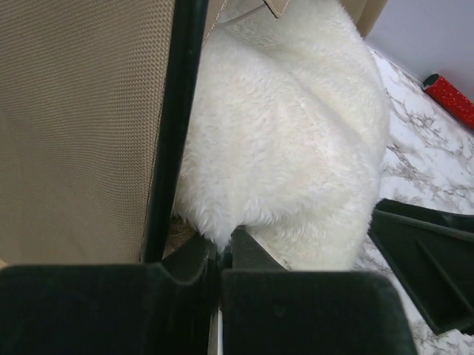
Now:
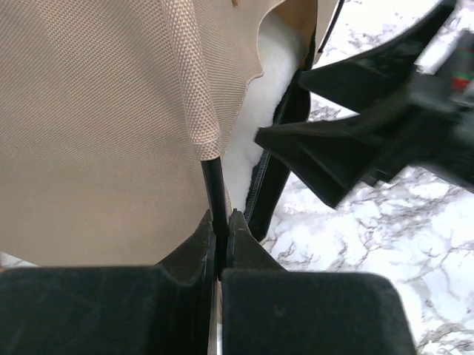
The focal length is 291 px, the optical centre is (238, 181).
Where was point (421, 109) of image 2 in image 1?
moved
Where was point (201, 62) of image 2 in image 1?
moved
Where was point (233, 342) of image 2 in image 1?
on the gripper
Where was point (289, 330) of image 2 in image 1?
on the gripper
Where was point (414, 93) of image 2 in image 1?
moved
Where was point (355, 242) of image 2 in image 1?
hidden
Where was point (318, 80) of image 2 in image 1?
moved
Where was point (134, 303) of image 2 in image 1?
on the gripper
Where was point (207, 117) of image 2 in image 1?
moved
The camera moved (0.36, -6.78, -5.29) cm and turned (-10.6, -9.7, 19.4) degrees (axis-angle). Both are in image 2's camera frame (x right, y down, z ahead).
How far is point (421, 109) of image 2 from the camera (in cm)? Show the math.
Match in image 1: it moved, so can't triangulate
Depth by eye ≈ 13.3 cm
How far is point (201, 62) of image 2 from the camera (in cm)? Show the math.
Match in image 1: it moved, so can't triangulate
Depth by eye ≈ 7.8 cm
